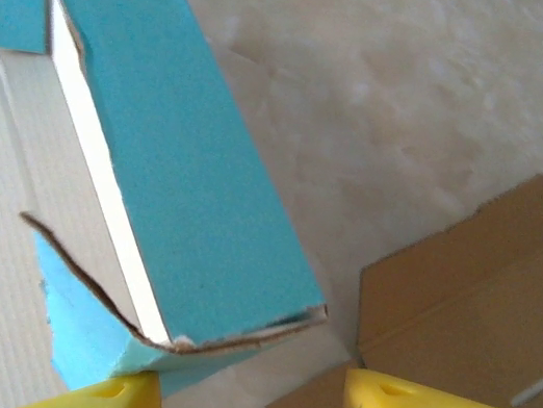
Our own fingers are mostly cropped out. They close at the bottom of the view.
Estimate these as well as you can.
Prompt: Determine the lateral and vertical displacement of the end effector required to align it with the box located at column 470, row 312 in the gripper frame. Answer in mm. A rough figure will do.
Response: 106 mm right, 46 mm down

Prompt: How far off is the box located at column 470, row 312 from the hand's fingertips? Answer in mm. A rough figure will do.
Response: 147 mm

